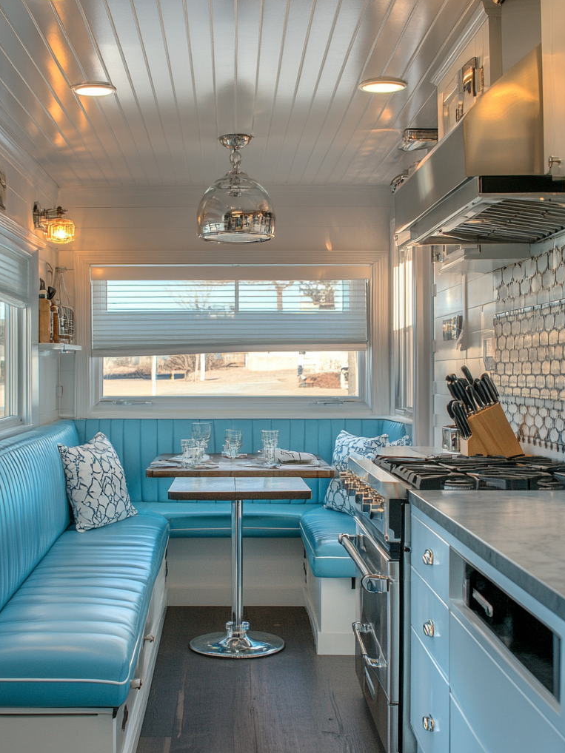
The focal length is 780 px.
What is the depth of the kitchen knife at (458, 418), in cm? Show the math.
Edge pixels: (452, 399), (467, 438)
Physical size across the view ≈ 15.9 cm
Size in pixels = sqrt((467 - 452)^2 + (438 - 399)^2) = 42 px
Distance = focal length * physical size / size in pixels = 780 * 15.9 / 42 = 295.3 cm
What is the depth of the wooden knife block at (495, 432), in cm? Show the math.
Edge pixels: (460, 451), (523, 451)
Physical size across the view ≈ 23.3 cm
Size in pixels = 523 - 460 = 63 px
Distance = focal length * physical size / size in pixels = 780 * 23.3 / 63 = 288.5 cm
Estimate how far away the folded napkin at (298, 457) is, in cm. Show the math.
Edge pixels: (275, 455), (316, 461)
Physical size across the view ≈ 22.7 cm
Size in pixels = sqrt((316 - 275)^2 + (461 - 455)^2) = 41 px
Distance = focal length * physical size / size in pixels = 780 * 22.7 / 41 = 431.9 cm
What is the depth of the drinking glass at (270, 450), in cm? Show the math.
Edge pixels: (269, 430), (269, 466)
Physical size across the view ≈ 19.5 cm
Size in pixels = 466 - 430 = 36 px
Distance = focal length * physical size / size in pixels = 780 * 19.5 / 36 = 422.5 cm
